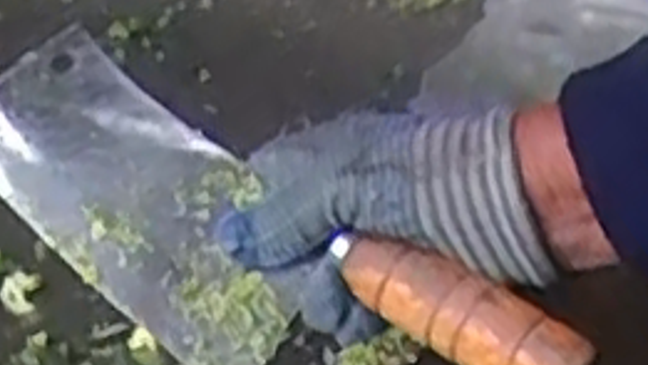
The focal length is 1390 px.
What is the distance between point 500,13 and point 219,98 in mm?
186

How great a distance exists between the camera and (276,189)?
19.90 inches

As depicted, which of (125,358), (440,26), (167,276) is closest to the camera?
(167,276)

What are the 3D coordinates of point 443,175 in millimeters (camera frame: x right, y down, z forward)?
(40, -3, 467)

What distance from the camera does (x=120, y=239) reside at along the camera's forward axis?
524 millimetres

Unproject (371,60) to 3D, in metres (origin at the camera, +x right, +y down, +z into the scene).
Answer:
(0.031, -0.079, 0.907)

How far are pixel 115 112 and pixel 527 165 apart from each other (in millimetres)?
179

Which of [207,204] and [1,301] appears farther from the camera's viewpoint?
[1,301]

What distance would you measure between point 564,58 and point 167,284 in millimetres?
442

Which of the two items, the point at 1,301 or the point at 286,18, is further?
the point at 286,18

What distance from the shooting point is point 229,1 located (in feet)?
3.46

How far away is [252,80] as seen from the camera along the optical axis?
0.90m

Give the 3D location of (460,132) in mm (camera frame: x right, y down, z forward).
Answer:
(47, -17, 477)

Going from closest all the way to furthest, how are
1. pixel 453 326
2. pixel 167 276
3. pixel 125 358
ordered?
pixel 453 326 → pixel 167 276 → pixel 125 358

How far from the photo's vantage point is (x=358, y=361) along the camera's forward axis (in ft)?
1.57

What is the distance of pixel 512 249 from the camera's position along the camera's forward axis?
471 mm

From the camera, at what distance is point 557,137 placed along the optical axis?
1.546ft

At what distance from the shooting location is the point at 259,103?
86.4 centimetres

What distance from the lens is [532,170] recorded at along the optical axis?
0.47 meters

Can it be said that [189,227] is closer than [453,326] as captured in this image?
No

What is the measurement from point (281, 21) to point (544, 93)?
0.22m

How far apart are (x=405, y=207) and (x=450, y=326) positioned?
1.70 inches

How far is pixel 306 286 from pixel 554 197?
9.3cm
